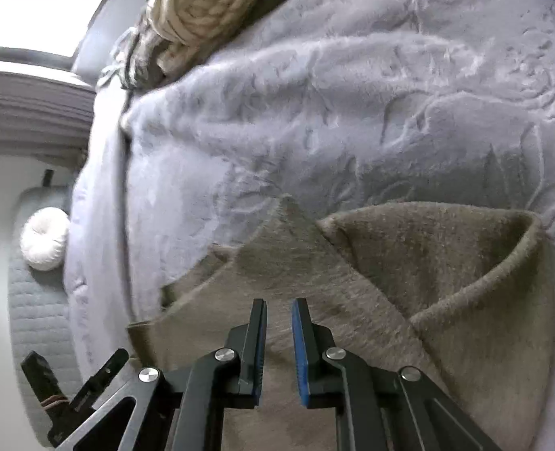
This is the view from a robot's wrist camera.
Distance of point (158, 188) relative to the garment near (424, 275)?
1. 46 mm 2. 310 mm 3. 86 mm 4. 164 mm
2. 310 mm
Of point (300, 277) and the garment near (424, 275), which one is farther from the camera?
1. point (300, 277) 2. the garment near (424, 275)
1. point (300, 277)
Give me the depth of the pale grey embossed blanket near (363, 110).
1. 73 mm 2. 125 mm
2. 125 mm
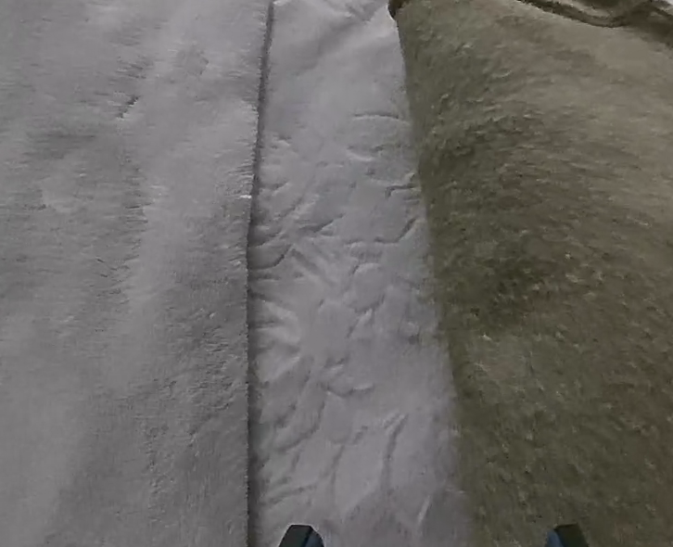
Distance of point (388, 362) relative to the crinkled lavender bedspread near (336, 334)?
20 mm
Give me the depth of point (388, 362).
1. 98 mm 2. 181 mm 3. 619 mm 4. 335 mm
2. 181 mm
